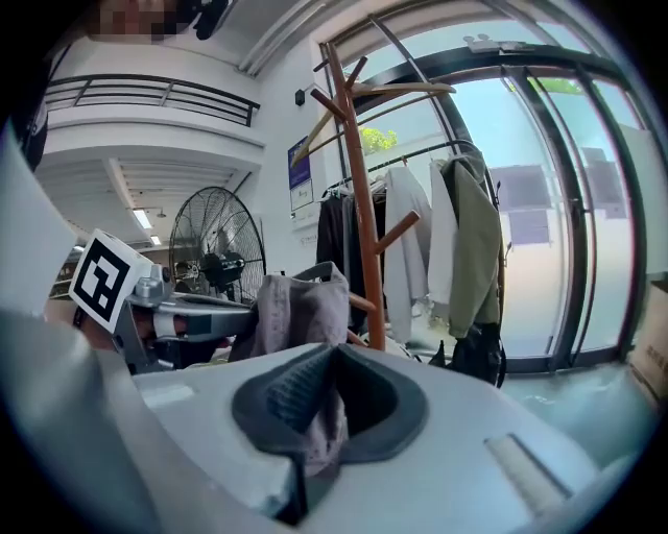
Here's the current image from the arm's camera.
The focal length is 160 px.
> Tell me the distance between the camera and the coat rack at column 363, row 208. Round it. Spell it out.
one foot
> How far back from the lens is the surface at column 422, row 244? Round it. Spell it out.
two feet
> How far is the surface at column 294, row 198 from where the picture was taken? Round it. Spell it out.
four feet
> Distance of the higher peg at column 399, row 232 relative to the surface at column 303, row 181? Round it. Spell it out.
four feet
